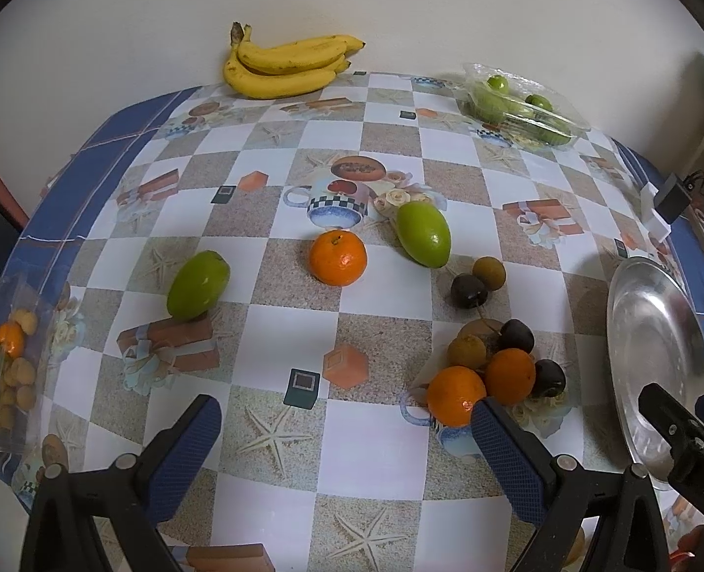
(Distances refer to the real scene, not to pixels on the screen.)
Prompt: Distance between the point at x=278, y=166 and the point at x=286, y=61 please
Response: Looks like 19.8 centimetres.

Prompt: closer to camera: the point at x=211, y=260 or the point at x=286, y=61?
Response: I'd say the point at x=211, y=260.

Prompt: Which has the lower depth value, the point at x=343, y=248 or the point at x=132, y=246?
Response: The point at x=343, y=248 is in front.

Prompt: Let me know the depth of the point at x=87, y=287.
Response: Its depth is about 22.0 centimetres.

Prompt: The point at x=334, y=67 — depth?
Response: That's 37.4 centimetres.

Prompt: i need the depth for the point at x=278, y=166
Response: Depth: 28.5 centimetres.

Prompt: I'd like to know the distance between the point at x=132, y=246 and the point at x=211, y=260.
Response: Looks like 13.0 centimetres.

